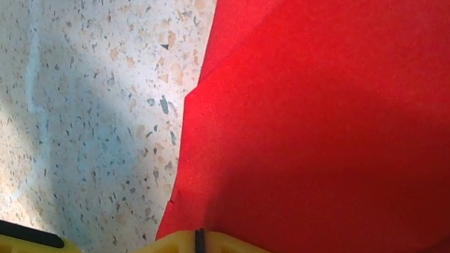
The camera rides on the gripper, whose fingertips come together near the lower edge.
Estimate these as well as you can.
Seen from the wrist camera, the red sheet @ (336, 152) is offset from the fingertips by 2.4 cm to the right.
